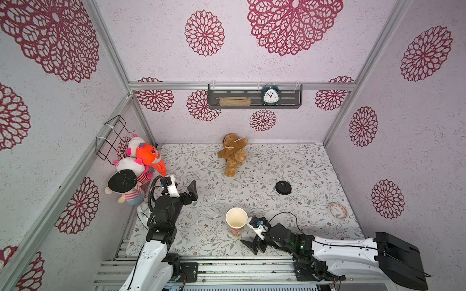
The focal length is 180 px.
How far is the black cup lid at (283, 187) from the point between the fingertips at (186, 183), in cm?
53.0
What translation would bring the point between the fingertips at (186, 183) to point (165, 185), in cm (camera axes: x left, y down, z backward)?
3.9, -1.0, 14.8
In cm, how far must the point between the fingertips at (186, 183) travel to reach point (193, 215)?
20.9
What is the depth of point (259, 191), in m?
1.007
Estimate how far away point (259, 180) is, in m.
1.055
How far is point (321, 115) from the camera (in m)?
1.124
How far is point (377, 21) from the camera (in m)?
0.759
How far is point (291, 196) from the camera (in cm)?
98.7
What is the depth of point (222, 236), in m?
0.853
